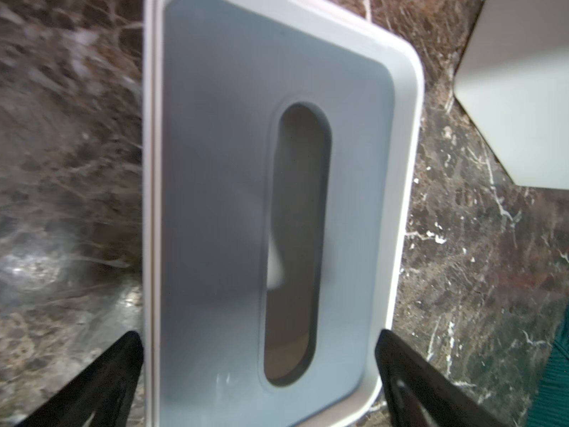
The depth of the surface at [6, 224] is 3.5 inches.
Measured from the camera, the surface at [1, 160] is 3.3 inches away.
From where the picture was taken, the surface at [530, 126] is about 9.6 inches away.
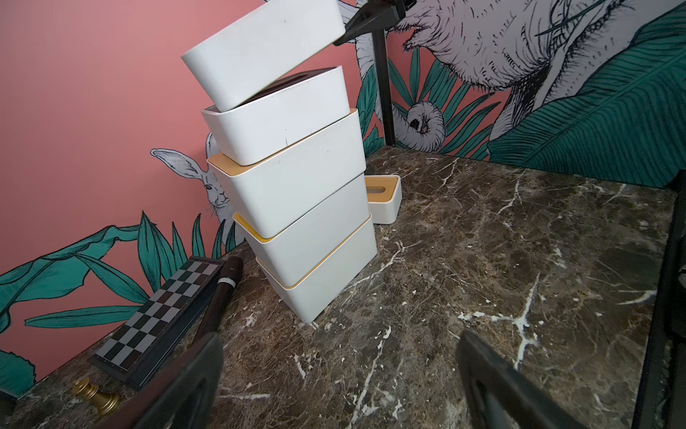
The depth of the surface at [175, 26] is 20.1 inches.
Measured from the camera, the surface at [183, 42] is 20.7 inches away.
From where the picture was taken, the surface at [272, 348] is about 16.2 inches away.
